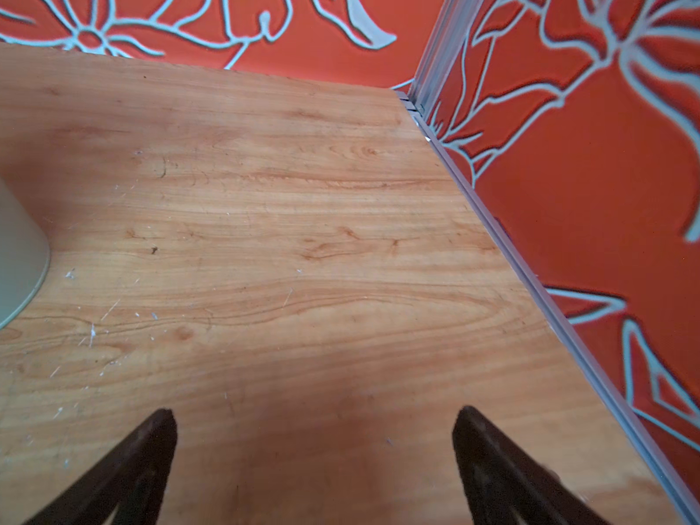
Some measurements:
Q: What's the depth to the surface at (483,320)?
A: around 0.23 m
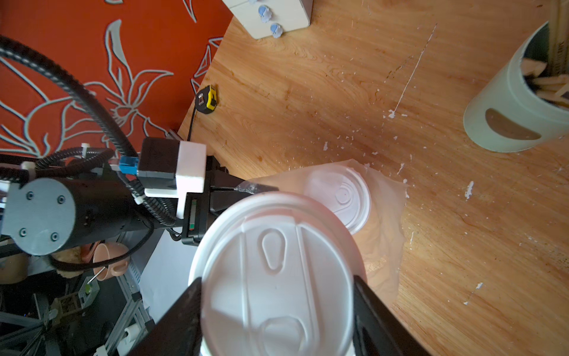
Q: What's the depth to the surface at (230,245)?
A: around 0.09 m
